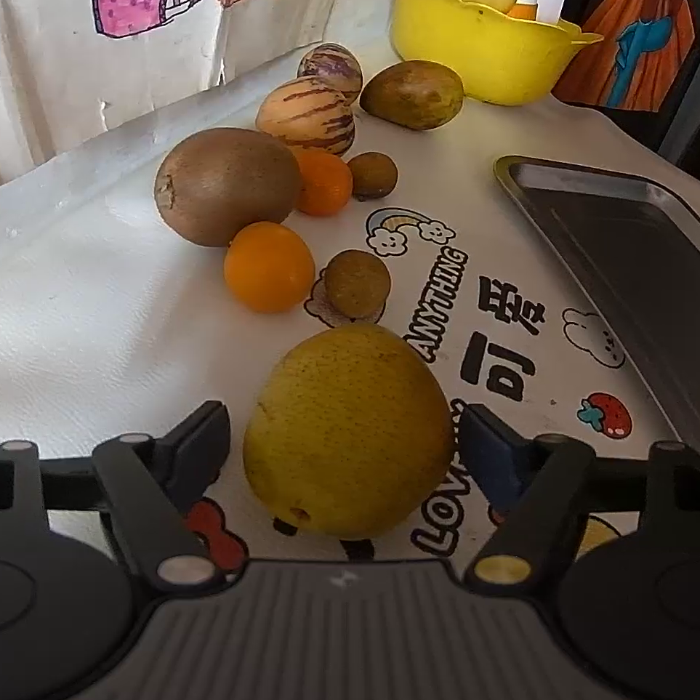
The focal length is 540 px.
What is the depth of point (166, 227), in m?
0.232
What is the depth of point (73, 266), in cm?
19.9
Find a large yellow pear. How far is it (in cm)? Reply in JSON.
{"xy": [347, 430], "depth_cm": 11.7}
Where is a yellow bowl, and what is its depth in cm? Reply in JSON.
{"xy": [475, 52], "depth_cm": 42.2}
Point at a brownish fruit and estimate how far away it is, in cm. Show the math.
Position in the image: (413, 94)
Opposite edges: (371, 79), (461, 109)
Apparent size = √((461 - 371)² + (109 - 79)²) = 95 px
Real size ≈ 6.9 cm
Depth = focal length · real size / apparent size = 540 · 6.9 / 95 = 39.2 cm
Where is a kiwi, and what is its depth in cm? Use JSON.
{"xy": [227, 183], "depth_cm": 19.9}
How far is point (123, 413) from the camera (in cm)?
15.9
